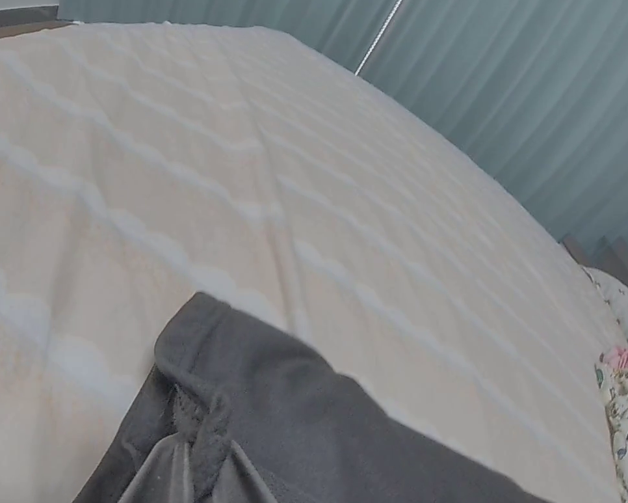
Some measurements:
Input: depth check: pixel [452, 213] beyond pixel [474, 110]?
(a) Yes
(b) No
Output: b
Input: Does pixel [295, 260] appear closer to the camera than pixel [210, 86] in this picture?
(a) Yes
(b) No
Output: a
Input: What's the z-distance of pixel [20, 129] from the camera?
(a) 9.1 centimeters
(b) 47.8 centimeters
(c) 27.5 centimeters
(d) 15.9 centimeters
Output: d
